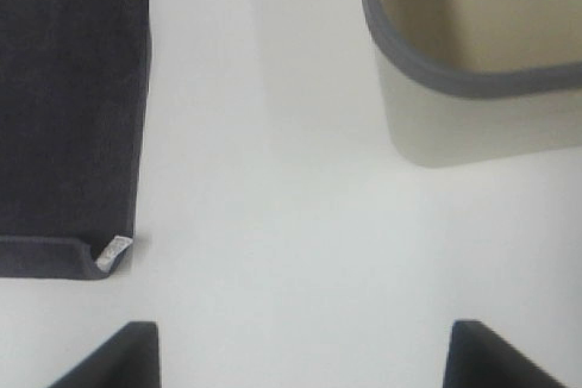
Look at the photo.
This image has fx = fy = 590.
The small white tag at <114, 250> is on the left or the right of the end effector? Should be left.
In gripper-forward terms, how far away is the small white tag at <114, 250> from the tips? 29.9 cm forward.
